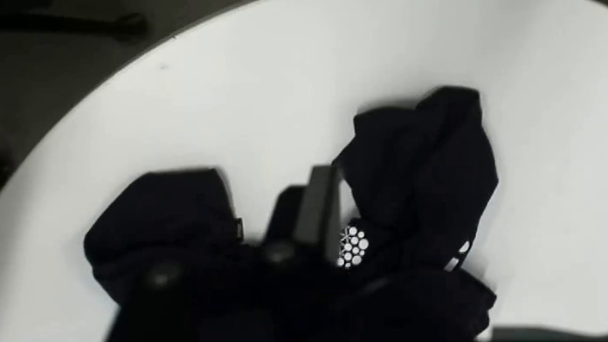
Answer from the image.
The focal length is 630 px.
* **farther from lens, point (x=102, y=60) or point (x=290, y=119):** point (x=102, y=60)
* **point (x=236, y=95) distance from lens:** 58.9 cm
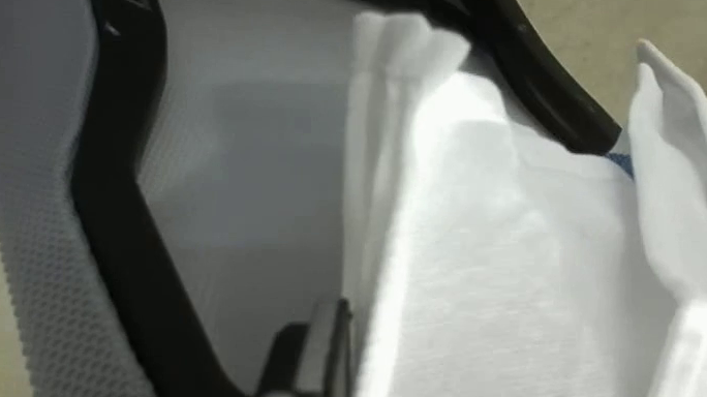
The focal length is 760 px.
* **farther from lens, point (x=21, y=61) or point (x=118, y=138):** point (x=21, y=61)
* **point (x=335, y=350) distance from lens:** 13.4 cm
